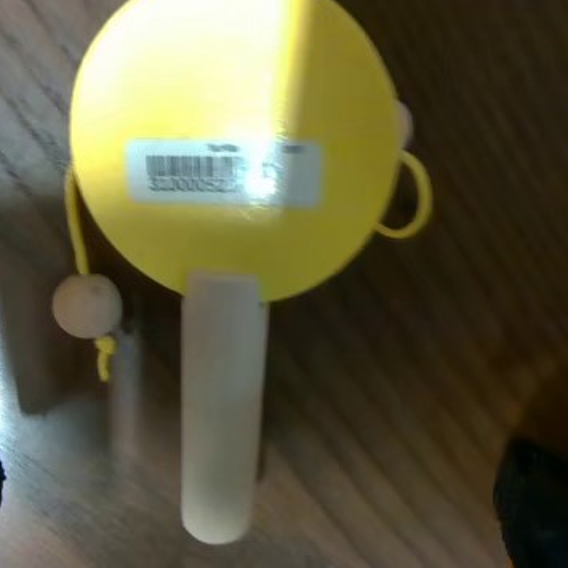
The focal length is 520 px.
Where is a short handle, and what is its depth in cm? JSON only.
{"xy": [224, 306], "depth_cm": 8.7}
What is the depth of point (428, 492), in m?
0.123
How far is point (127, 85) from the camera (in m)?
0.075
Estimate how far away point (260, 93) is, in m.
0.073
